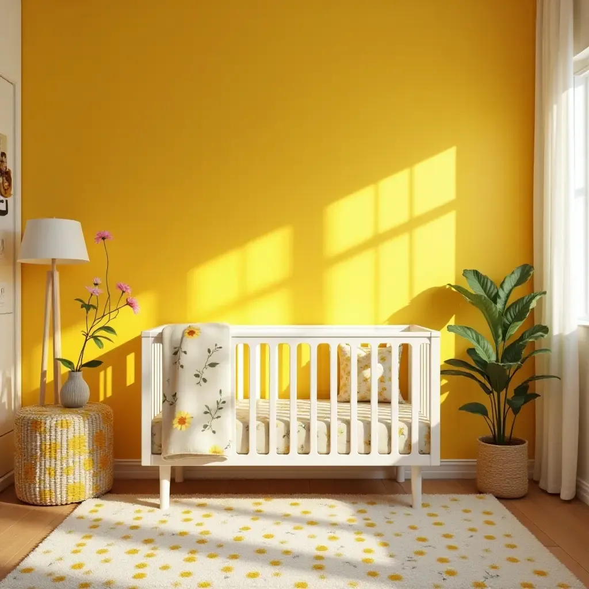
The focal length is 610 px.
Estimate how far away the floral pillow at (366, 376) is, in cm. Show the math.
Endpoints: (337, 353), (401, 353)
True span ≈ 31.6 cm
Span in pixels = 401 - 337 = 64 px
Depth = focal length × true span / span in pixels = 610 × 31.6 / 64 = 301.2 cm
